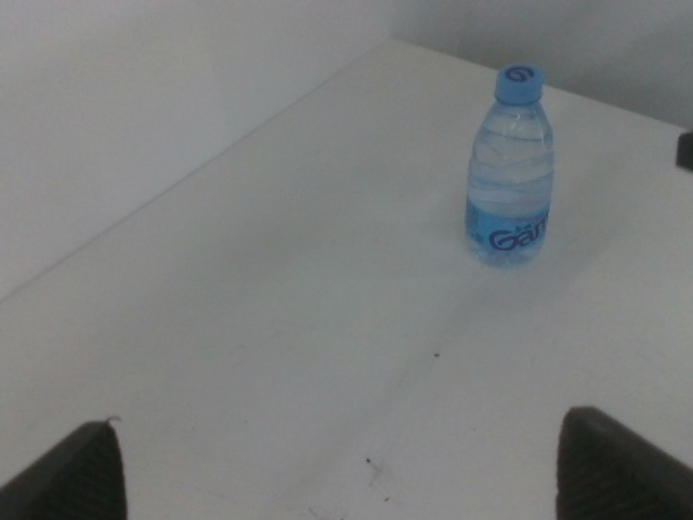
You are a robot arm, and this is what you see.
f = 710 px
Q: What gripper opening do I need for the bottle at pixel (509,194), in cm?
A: 5.8 cm
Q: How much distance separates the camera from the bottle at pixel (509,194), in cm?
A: 52.4 cm
